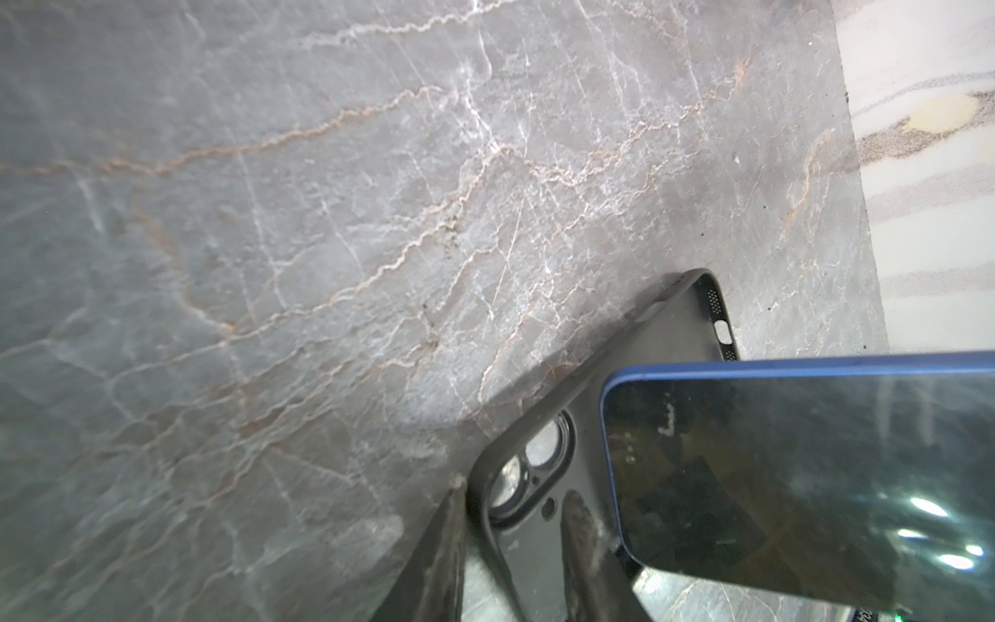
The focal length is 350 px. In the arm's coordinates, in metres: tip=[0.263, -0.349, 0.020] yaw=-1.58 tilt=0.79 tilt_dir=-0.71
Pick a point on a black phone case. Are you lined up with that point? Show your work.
Black phone case: pixel (671, 333)
Where the gripper would land if lowered vertically: (495, 500)
Offset right in the image ≈ 0.093 m
Offset up in the image ≈ 0.046 m
Image right, in the arm's axes = (cos(yaw), sin(yaw)) = (cos(-1.58), sin(-1.58)) = (-0.009, -1.000)
Image up, in the arm's axes = (-sin(yaw), cos(yaw)) = (1.000, -0.009)
Move = offset right * image right + offset up * image up = 0.093 * (-0.009, -1.000) + 0.046 * (1.000, -0.009) = (0.045, -0.093) m
Target = tip + move = (0.263, -0.349) + (0.045, -0.093) = (0.308, -0.442) m
Distance to move = sqrt(0.045^2 + (-0.093)^2) = 0.103 m
Lined up (within 0.02 m)? 0.103 >= 0.02, so no
